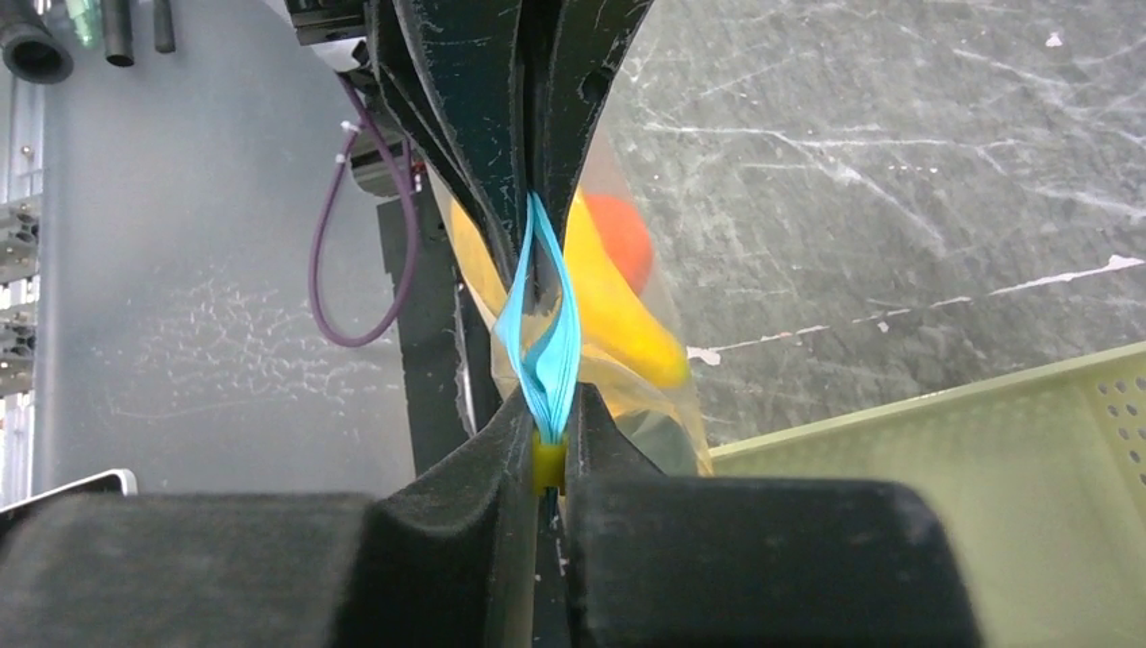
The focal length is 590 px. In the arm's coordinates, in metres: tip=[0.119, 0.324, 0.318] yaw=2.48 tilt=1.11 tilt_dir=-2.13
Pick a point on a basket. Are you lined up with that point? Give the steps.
Basket: at (1016, 448)
Going straight down, the gripper lands at: (659, 435)
Offset right in the picture: about 0.242 m
Offset up in the picture: about -0.011 m
Picture right, in the arm's axes = (cos(yaw), sin(yaw)) = (cos(2.48), sin(2.48)) = (-0.789, 0.614)
Picture up, in the arm's axes = (-sin(yaw), cos(yaw)) = (-0.614, -0.789)
Move = offset right * picture right + offset up * picture up = 0.242 * (-0.789, 0.614) + (-0.011) * (-0.614, -0.789) = (-0.184, 0.157) m
New position = tip + move = (0.119, 0.324) + (-0.184, 0.157) = (-0.065, 0.481) m
Length of the move = sqrt((-0.184)^2 + 0.157^2) = 0.242 m
Lined up (within 0.02 m)? 0.242 >= 0.02, so no
